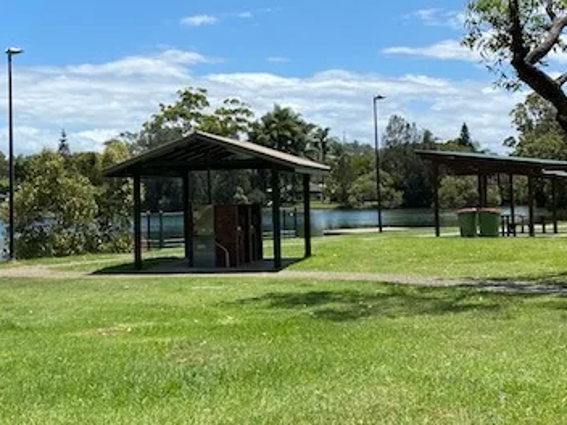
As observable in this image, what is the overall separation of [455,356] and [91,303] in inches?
304

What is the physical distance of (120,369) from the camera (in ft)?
28.3

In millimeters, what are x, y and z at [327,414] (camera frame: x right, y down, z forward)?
(290, 1376, 6669)

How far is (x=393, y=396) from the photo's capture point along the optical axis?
718 centimetres

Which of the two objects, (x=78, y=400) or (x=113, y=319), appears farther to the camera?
(x=113, y=319)

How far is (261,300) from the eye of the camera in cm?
1507

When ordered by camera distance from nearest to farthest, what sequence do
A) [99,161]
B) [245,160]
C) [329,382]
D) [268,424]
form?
[268,424] < [329,382] < [245,160] < [99,161]

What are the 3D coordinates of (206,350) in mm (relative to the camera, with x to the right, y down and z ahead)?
(-790, 1392, 9724)

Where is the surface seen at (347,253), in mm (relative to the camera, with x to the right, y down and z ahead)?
(1726, 1113, 26666)

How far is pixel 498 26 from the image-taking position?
1844 cm

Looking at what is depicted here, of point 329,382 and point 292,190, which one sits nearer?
point 329,382

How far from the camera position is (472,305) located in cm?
1363

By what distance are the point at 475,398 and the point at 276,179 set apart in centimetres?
1670

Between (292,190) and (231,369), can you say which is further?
(292,190)

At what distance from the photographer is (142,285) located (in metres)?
18.5

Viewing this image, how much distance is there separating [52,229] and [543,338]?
82.0 feet

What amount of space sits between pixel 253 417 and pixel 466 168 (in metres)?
33.1

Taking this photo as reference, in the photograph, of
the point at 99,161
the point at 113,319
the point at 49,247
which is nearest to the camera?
the point at 113,319

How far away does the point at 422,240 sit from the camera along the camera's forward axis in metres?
32.3

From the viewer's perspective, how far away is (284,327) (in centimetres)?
1136

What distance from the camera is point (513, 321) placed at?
38.8 feet

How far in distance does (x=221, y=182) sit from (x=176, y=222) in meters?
19.0

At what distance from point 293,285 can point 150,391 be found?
10044mm
